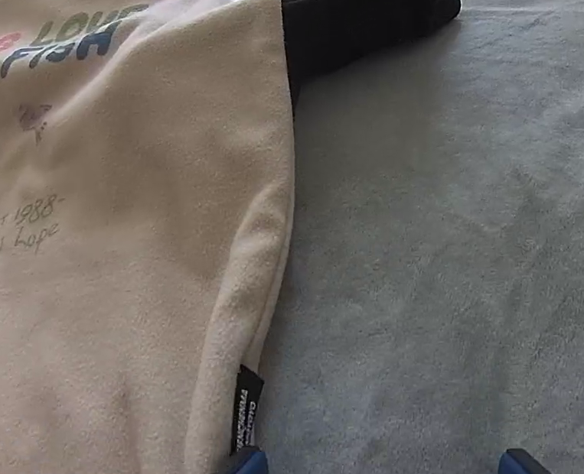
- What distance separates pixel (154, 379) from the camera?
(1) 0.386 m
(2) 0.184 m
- 2
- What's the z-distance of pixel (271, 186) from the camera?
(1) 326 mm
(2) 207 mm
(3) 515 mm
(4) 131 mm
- 2
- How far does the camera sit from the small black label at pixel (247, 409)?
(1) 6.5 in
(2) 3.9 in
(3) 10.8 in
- 1
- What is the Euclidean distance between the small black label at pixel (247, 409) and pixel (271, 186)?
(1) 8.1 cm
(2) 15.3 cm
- 1
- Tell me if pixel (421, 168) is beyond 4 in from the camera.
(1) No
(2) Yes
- 2
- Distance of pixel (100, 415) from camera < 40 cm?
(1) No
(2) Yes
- 2
